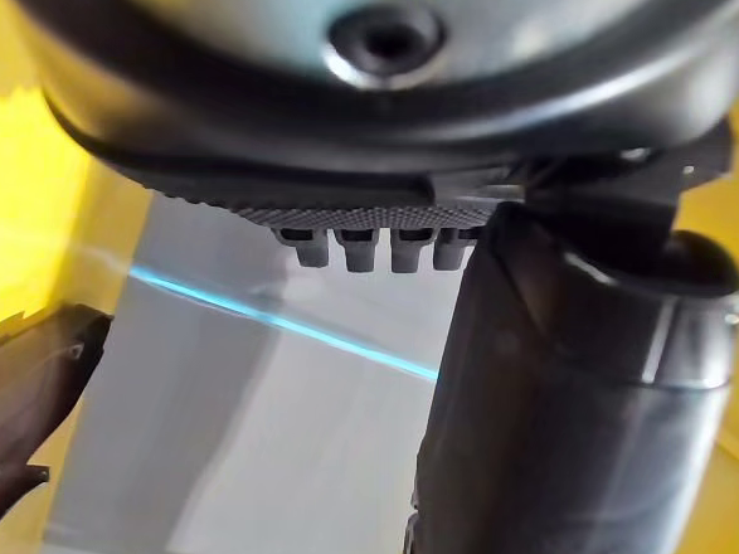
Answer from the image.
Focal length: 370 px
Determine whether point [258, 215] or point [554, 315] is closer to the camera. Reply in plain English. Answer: Point [554, 315] sits closer.
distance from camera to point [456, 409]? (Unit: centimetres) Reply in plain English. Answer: Its depth is about 6.3 cm.
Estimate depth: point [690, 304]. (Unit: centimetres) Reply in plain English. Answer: Close to 4.4 cm.
